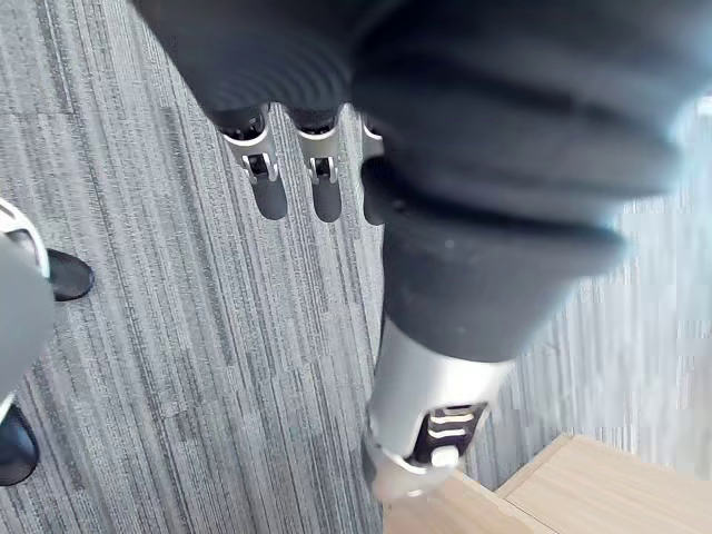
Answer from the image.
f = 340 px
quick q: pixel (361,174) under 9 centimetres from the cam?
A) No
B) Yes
B
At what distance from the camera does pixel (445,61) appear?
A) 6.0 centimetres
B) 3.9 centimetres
B
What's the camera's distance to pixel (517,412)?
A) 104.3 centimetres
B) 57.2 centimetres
A
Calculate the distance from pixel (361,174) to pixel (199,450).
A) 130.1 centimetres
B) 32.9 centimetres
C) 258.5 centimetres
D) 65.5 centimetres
D
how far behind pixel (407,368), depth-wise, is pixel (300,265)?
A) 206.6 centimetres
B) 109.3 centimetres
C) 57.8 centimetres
C
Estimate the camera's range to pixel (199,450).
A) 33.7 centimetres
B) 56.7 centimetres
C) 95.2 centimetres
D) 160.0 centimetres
B
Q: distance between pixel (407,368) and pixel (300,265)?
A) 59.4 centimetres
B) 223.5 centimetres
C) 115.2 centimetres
A
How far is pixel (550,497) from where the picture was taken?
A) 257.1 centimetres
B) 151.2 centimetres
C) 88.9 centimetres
C
